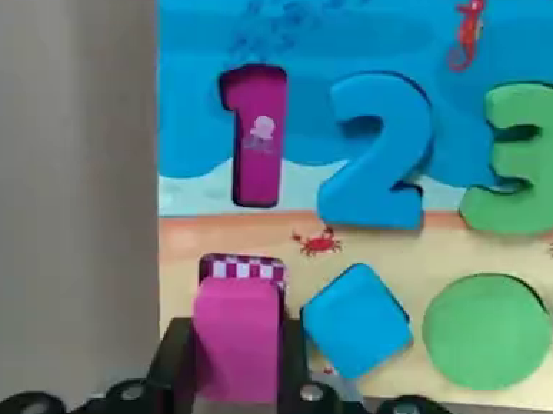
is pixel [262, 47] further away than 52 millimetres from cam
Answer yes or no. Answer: Yes.
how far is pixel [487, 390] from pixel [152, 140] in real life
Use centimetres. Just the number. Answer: 11.5
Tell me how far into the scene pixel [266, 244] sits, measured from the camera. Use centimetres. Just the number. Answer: 14.9
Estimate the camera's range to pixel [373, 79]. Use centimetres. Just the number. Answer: 12.9
